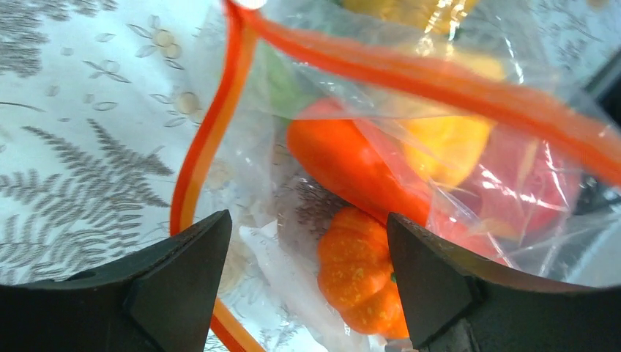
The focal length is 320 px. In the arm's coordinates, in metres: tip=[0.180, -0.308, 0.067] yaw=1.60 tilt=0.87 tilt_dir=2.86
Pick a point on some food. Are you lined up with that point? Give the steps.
Food: at (359, 290)
Going straight down, the gripper lands at: (278, 203)
Gap right in the image: about 0.030 m
Gap up in the image: about -0.041 m
Image right, in the arm's axes = (cos(yaw), sin(yaw)) = (cos(1.60), sin(1.60)) = (-0.029, 1.000)
Image up, in the arm's axes = (-sin(yaw), cos(yaw)) = (-1.000, -0.029)
Move = gap right * image right + gap up * image up = 0.030 * (-0.029, 1.000) + (-0.041) * (-1.000, -0.029) = (0.040, 0.031) m
Target = tip + move = (0.180, -0.308) + (0.040, 0.031) = (0.220, -0.277) m
Distance to move = sqrt(0.040^2 + 0.031^2) = 0.051 m
Lined up (within 0.02 m)? 0.051 >= 0.02, so no
